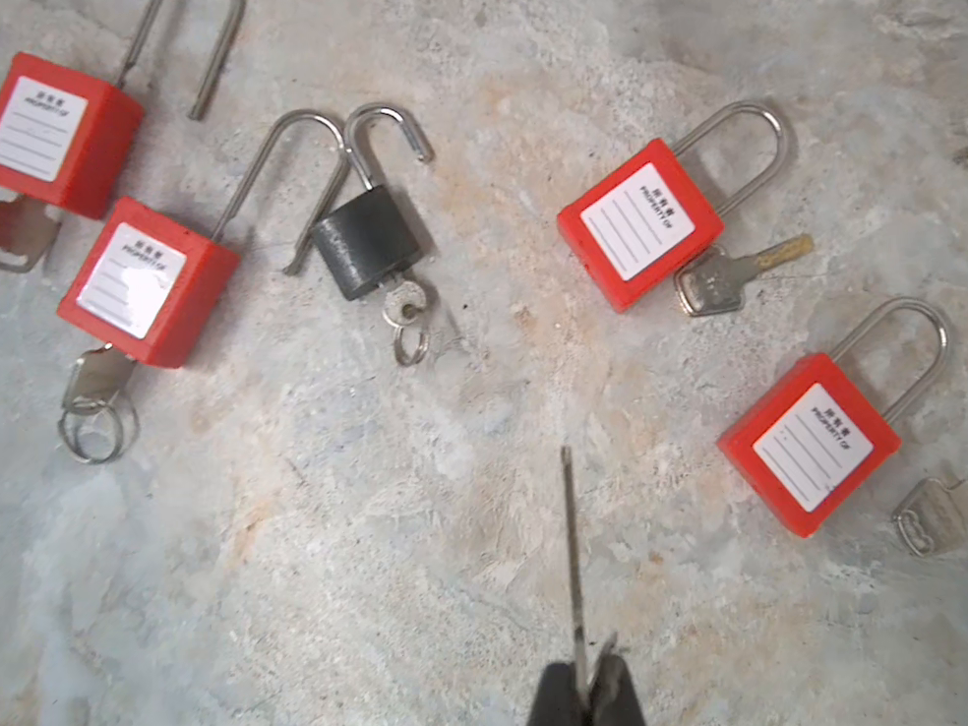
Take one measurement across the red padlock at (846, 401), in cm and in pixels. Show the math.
Real size: about 4.1 cm
Edges: (804, 358), (895, 452)
Size in the image = sqrt((895 - 804)^2 + (452 - 358)^2) = 131 px
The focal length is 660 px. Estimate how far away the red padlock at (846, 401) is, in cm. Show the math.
Distance from the camera = focal length * real size / size in the image = 660 * 4.1 / 131 = 20.7 cm
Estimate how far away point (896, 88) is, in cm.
25.3
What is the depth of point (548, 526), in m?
0.24
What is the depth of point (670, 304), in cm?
24.7
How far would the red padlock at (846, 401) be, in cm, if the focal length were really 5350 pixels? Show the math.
Distance from the camera = focal length * real size / size in the image = 5350 * 4.1 / 131 = 167.4 cm
